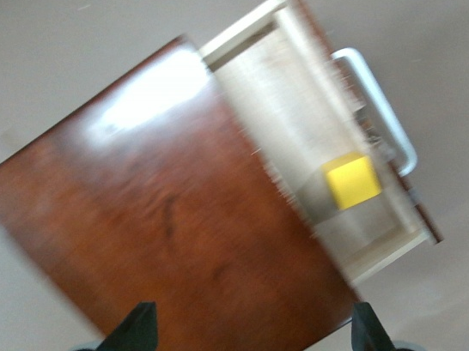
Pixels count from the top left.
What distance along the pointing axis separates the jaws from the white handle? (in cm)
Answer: 22.9
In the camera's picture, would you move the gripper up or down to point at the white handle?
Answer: up
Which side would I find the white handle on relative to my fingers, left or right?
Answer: right
